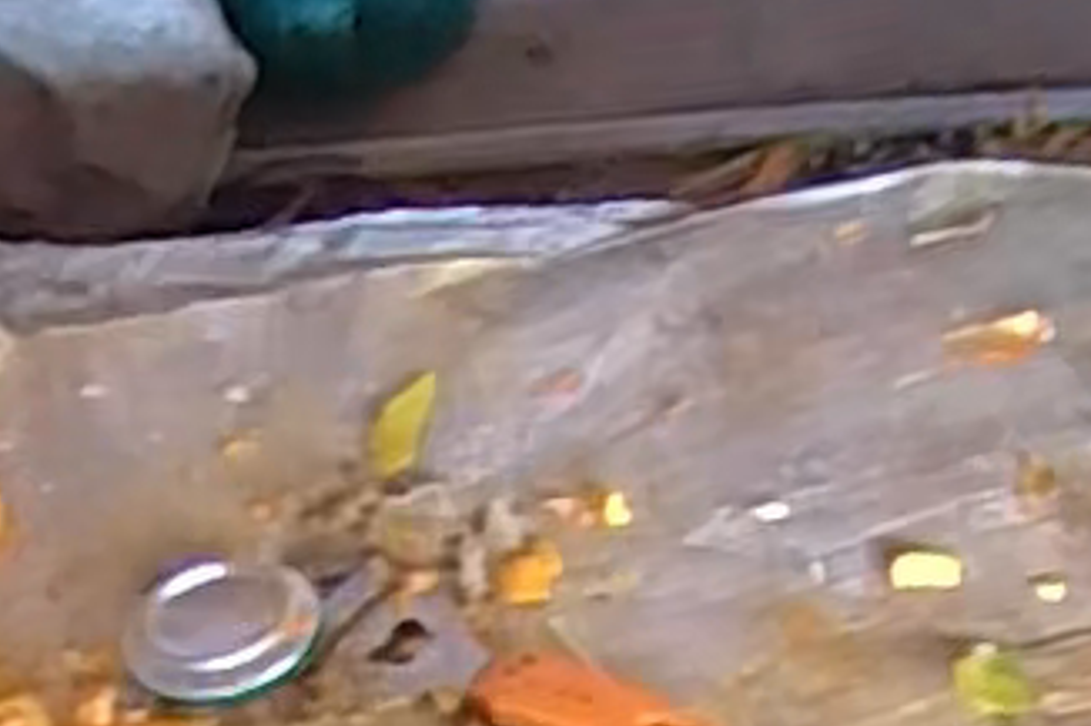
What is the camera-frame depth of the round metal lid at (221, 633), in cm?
66.1
